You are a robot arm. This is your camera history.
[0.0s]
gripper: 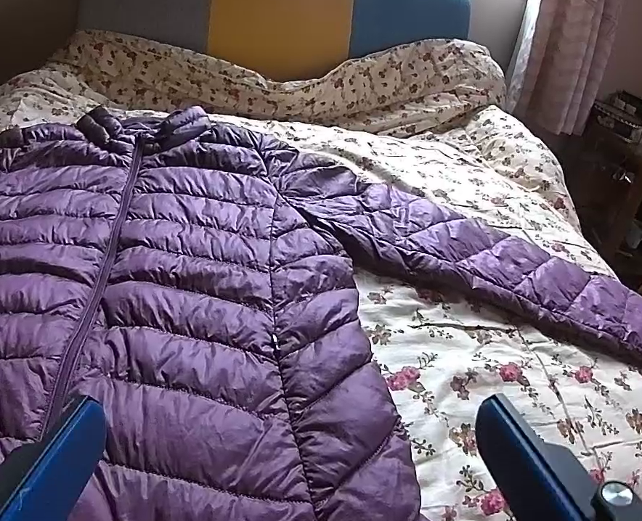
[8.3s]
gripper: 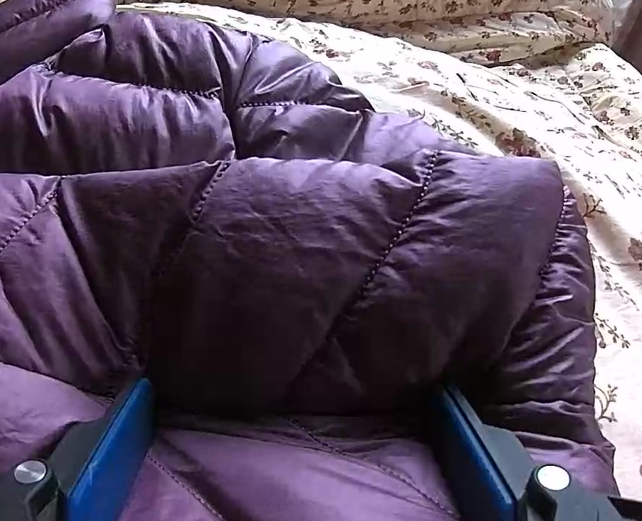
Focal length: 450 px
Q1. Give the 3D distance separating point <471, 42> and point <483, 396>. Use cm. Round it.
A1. About 76 cm

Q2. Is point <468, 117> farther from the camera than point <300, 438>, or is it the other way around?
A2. Point <468, 117>

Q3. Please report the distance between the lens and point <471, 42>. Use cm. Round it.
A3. About 69 cm

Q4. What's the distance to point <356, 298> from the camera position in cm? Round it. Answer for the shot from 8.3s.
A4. About 10 cm

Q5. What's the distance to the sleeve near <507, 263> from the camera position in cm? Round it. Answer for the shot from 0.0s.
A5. About 46 cm

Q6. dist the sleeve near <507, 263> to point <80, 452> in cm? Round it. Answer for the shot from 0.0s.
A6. About 46 cm

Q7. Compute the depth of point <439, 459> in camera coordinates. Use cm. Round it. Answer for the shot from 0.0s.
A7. About 27 cm

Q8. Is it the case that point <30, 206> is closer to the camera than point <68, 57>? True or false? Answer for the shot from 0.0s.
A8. True

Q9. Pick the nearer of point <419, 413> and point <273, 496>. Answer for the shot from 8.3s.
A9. Point <273, 496>

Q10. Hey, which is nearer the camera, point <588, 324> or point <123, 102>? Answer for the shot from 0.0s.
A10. Point <588, 324>

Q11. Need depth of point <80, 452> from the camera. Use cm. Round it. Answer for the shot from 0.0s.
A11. About 9 cm

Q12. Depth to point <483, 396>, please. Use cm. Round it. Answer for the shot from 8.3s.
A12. About 11 cm

